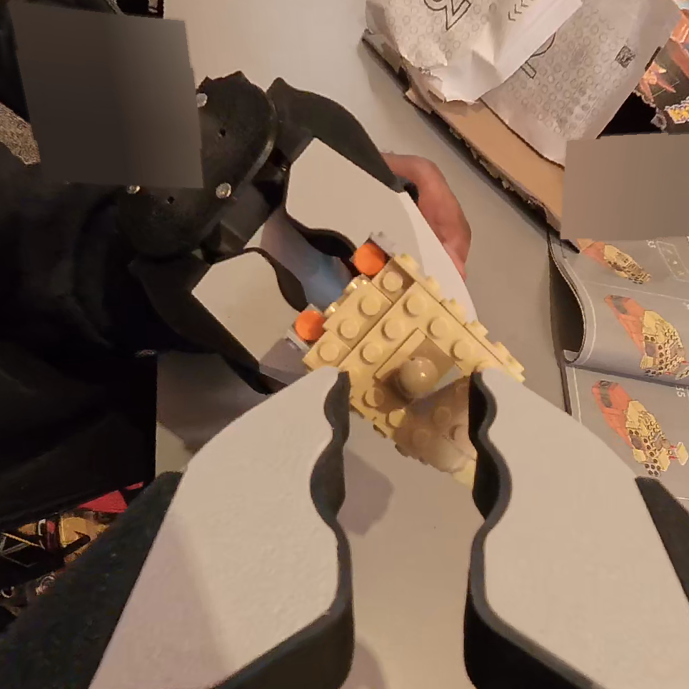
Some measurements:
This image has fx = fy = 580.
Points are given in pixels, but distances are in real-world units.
Query: Straight-line distance, point (155, 469) to point (470, 98)?
Result: 37.8 centimetres
Query: How far is point (6, 610) away from point (609, 439)?
Result: 34.2 centimetres
Query: Guess how far point (153, 250) is from the lens.
Result: 22.1 centimetres
Query: From the camera, how far is point (155, 469)?
Result: 31.6 centimetres
Query: Relative to the camera, is point (609, 439) nearer than point (152, 687)? Write 1 for yes and 0 for no.
Result: 0
